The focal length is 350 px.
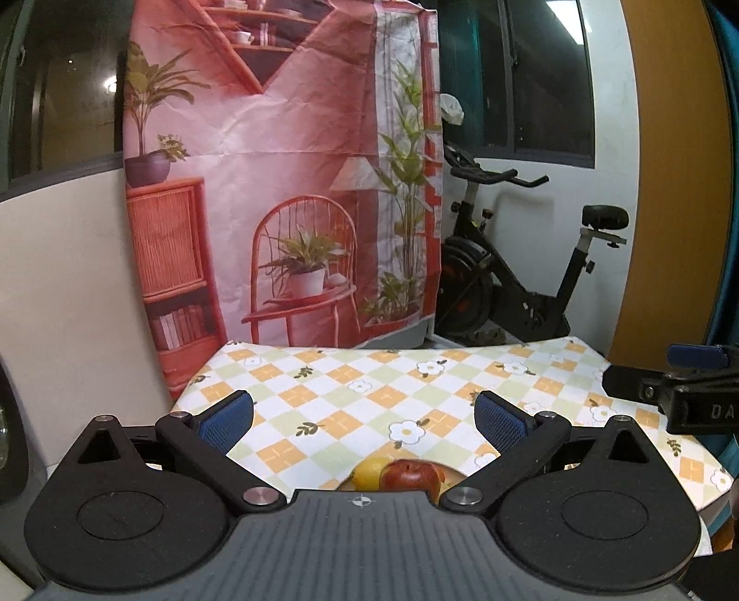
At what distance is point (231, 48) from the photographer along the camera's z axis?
0.707 m

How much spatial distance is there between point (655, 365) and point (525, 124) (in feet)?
4.469

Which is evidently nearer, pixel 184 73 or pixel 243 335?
pixel 184 73

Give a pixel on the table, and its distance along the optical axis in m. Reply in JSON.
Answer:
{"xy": [370, 398], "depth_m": 0.593}

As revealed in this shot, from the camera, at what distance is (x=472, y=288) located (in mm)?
1580

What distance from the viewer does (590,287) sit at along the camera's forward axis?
1374mm

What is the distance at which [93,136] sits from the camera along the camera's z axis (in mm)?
790

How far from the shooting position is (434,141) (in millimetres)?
1348

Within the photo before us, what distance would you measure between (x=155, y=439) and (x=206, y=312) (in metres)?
0.916

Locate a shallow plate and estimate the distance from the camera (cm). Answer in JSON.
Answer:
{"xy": [451, 472], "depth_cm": 39.4}

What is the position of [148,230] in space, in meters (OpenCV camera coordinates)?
(-0.541, -0.208, 0.740)

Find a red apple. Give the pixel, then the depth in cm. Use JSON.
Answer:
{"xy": [410, 473], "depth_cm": 31.6}

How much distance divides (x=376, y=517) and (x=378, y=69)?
4.466 feet

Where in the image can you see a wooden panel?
(670, 184)

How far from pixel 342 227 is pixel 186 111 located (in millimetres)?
650

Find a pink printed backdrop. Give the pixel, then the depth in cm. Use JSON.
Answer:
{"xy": [287, 184], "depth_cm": 97.7}

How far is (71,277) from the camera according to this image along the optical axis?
2.700 feet

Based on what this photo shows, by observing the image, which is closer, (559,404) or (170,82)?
(559,404)

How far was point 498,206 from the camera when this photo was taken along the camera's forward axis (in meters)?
1.653

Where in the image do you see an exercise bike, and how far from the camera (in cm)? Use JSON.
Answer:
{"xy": [531, 314], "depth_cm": 132.0}

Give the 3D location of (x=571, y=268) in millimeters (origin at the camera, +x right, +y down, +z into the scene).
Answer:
(837, -177, 1193)

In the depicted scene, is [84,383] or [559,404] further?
[84,383]

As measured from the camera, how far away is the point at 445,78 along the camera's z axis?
5.856 feet
